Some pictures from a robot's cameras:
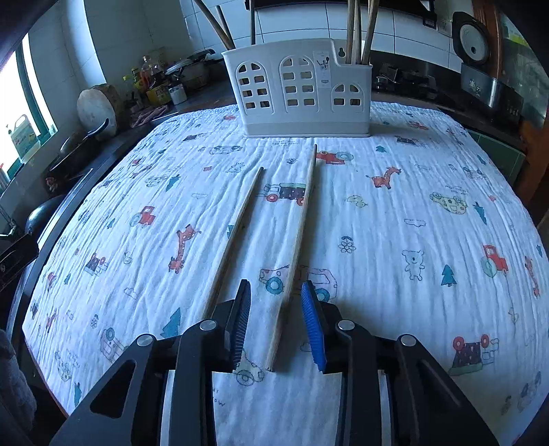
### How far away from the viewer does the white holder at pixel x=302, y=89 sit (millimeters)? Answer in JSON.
{"result_mm": 225}

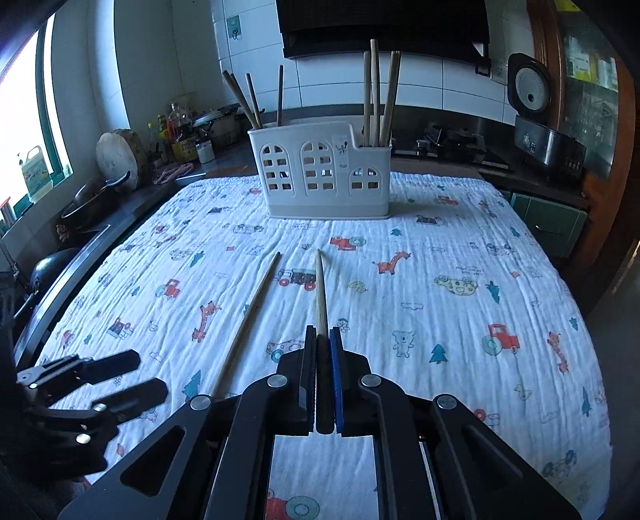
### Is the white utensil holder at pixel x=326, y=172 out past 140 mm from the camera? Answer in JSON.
{"result": true}

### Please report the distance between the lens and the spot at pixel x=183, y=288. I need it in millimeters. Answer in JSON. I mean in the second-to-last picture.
{"result_mm": 156}

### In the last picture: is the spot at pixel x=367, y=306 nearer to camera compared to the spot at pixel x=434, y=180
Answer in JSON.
{"result": true}

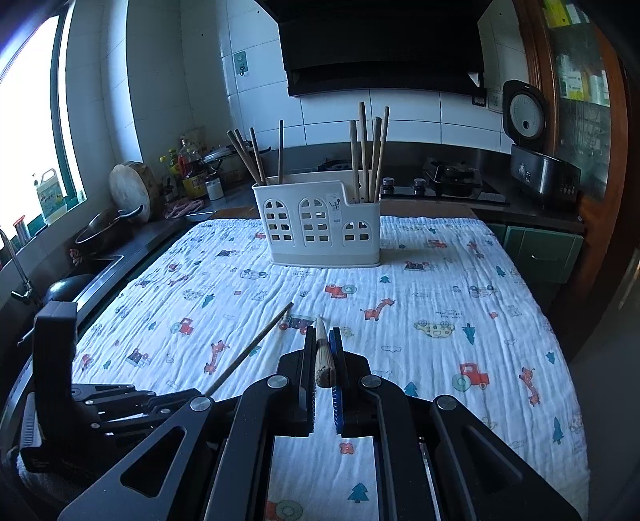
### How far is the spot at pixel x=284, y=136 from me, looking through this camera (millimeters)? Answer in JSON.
{"result_mm": 1106}

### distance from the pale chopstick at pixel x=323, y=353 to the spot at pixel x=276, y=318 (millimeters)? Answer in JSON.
{"result_mm": 231}

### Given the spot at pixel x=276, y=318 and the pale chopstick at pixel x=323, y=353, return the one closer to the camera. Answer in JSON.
{"result": "pale chopstick at pixel x=323, y=353"}

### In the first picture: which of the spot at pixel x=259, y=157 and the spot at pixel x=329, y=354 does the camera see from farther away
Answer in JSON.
{"result": "spot at pixel x=259, y=157"}

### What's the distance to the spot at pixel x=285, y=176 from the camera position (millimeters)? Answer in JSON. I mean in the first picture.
{"result_mm": 219}

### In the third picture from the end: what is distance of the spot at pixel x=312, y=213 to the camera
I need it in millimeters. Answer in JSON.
{"result_mm": 181}

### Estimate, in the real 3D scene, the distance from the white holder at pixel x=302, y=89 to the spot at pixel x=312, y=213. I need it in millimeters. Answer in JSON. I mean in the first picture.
{"result_mm": 174}

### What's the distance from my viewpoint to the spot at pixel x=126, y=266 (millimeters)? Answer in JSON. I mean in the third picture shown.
{"result_mm": 610}

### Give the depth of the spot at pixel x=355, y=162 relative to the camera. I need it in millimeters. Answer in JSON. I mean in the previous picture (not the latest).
{"result_mm": 296}

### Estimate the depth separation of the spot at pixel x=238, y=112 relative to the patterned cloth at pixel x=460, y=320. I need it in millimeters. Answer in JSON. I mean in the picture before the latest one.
{"result_mm": 722}

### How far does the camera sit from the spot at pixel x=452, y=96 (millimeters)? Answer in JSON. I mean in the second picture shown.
{"result_mm": 784}

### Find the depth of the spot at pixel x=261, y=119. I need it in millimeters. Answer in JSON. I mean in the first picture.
{"result_mm": 276}

